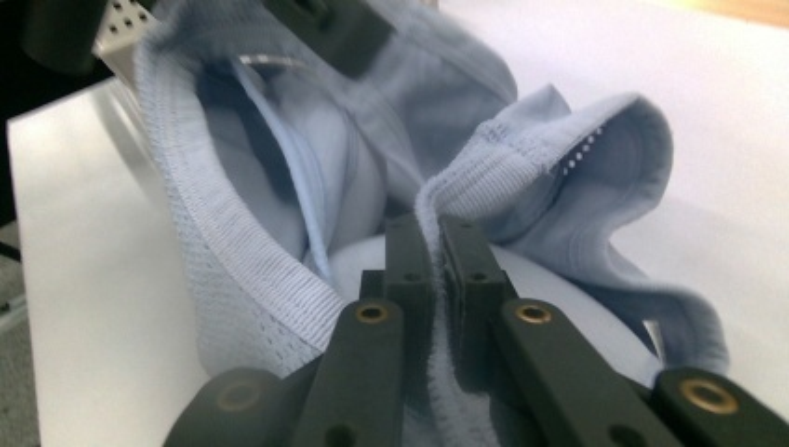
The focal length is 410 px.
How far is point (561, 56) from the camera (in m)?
0.309
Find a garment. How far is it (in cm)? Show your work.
Pixel: (296, 148)
Edge pixels: (165, 184), (658, 194)
Size in pixels = sqrt((658 - 165)^2 + (194 - 184)^2) = 493 px
Physical size: about 15.2 cm
Distance = focal length * physical size / size in pixels = 410 * 15.2 / 493 = 12.6 cm
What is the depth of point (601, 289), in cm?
15.3
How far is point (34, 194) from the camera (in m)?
0.301
